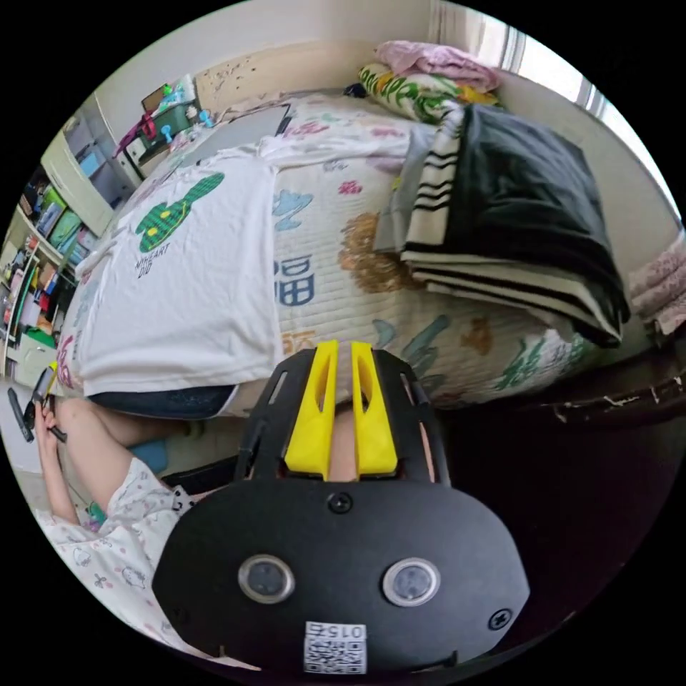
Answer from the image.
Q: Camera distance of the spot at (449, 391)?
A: approximately 68 centimeters
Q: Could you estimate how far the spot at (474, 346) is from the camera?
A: approximately 61 centimeters
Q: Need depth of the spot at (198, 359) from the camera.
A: approximately 56 centimeters
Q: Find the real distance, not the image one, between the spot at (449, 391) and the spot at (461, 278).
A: approximately 41 centimeters
